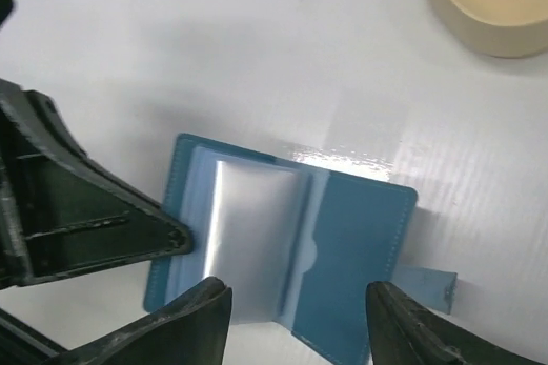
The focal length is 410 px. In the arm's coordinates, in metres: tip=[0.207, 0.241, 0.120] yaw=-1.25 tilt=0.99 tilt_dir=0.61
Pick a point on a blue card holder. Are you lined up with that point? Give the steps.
Blue card holder: at (348, 261)
Going straight down, the gripper lands at: (358, 278)
Error right in the picture ≈ -0.005 m
Error up in the picture ≈ 0.009 m
Picture right, in the arm's axes = (cos(yaw), sin(yaw)) = (cos(-1.25), sin(-1.25)) = (0.315, -0.949)
Picture up, in the arm's axes = (-sin(yaw), cos(yaw)) = (0.949, 0.315)
Move = error right * picture right + error up * picture up = -0.005 * (0.315, -0.949) + 0.009 * (0.949, 0.315) = (0.007, 0.008) m
New position = tip + move = (0.207, 0.241) + (0.007, 0.008) = (0.214, 0.249) m
Length of the move = sqrt(0.007^2 + 0.008^2) = 0.011 m
Lined up (within 0.02 m)? 0.011 < 0.02, so yes
